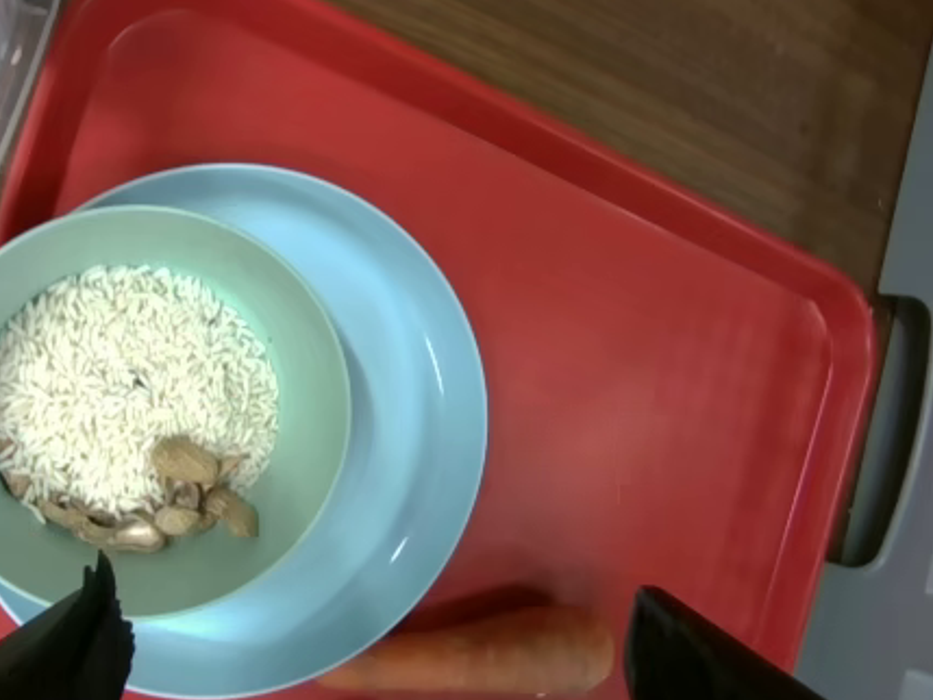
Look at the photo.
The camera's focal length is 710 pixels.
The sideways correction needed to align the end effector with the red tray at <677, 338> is 14.3 cm to the right.
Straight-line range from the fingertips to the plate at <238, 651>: 18.5 cm.
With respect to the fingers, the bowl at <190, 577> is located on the left.
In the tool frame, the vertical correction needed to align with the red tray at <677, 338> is 5.9 cm down.
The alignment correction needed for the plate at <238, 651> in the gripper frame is 5.1 cm to the left and 13.3 cm down.
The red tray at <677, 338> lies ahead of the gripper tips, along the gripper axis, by 23.8 cm.
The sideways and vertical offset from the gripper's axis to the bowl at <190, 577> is 5.7 cm to the left and 8.0 cm down.
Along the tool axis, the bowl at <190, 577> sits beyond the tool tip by 9.7 cm.
